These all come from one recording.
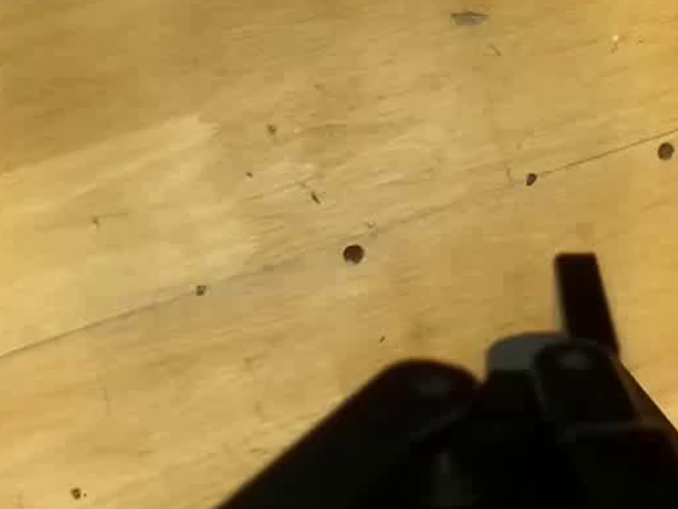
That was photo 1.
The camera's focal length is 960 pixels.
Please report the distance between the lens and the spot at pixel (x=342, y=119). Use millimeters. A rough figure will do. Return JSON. {"value_mm": 422}
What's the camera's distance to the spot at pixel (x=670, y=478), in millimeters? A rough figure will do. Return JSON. {"value_mm": 93}
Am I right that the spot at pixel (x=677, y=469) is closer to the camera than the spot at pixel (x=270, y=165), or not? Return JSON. {"value": true}
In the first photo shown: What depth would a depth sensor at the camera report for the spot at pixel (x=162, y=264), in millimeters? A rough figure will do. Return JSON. {"value_mm": 438}
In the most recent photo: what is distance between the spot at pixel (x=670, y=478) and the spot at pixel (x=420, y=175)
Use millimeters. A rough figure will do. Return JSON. {"value_mm": 349}
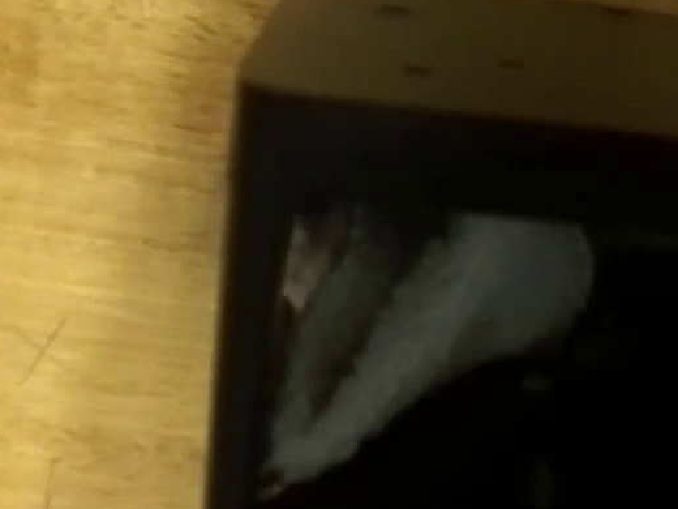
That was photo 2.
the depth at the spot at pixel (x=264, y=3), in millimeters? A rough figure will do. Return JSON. {"value_mm": 215}
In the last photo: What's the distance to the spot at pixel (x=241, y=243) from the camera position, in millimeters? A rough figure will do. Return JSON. {"value_mm": 94}
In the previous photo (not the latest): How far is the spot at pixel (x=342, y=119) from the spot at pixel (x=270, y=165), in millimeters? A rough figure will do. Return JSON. {"value_mm": 37}
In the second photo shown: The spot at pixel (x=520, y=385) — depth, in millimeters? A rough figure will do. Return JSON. {"value_mm": 118}
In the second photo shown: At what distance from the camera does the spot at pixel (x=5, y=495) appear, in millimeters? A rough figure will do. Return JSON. {"value_mm": 261}
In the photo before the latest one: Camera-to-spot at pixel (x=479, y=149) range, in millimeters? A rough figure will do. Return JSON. {"value_mm": 435}
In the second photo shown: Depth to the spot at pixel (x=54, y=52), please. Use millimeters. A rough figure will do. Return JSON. {"value_mm": 220}
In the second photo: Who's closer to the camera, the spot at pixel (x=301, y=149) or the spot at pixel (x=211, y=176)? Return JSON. {"value": "spot at pixel (x=301, y=149)"}
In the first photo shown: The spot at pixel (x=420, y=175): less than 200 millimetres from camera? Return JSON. {"value": false}
